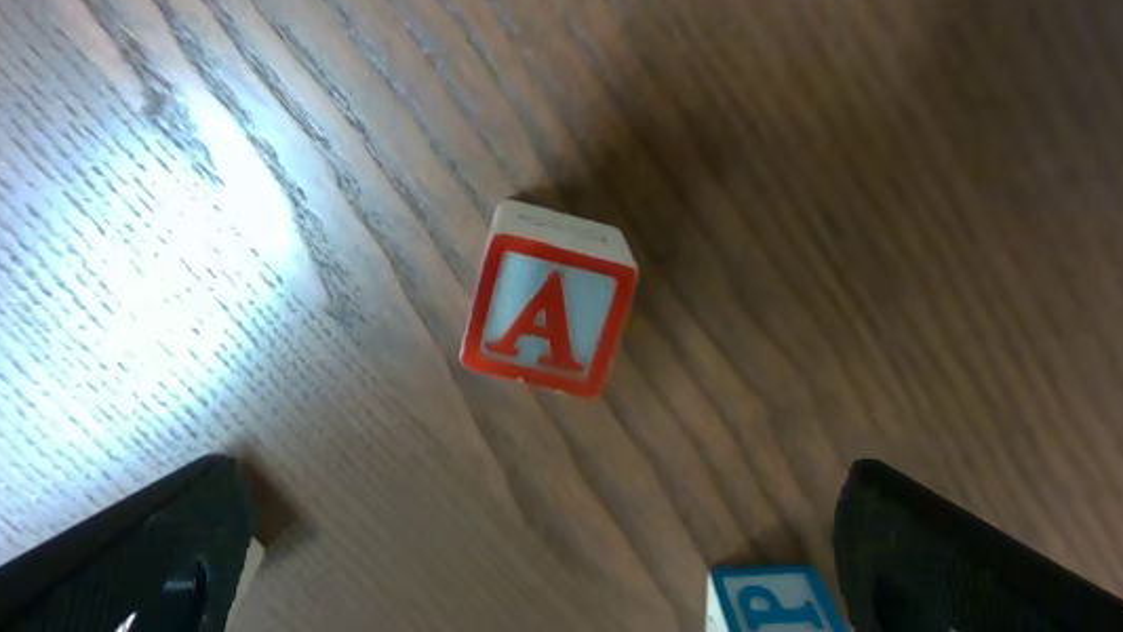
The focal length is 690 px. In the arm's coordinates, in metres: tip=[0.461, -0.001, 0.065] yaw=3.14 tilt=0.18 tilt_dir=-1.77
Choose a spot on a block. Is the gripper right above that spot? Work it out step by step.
Block: pixel (557, 270)
Where the gripper would land: (522, 362)
Offset right in the picture ~ 0.007 m
Offset up in the picture ~ 0.019 m
Picture right, in the arm's axes = (cos(yaw), sin(yaw)) = (cos(3.14), sin(3.14)) = (-1.000, 0.002)
Picture up, in the arm's axes = (-sin(yaw), cos(yaw)) = (-0.002, -1.000)
Move = offset right * picture right + offset up * picture up = 0.007 * (-1.000, 0.002) + 0.019 * (-0.002, -1.000) = (-0.007, -0.019) m
New position = tip + move = (0.461, -0.001) + (-0.007, -0.019) = (0.454, -0.020) m
Distance to move = sqrt((-0.007)**2 + (-0.019)**2) = 0.02025 m
Lined up (within 0.02 m)? 0.02025 >= 0.02, so no
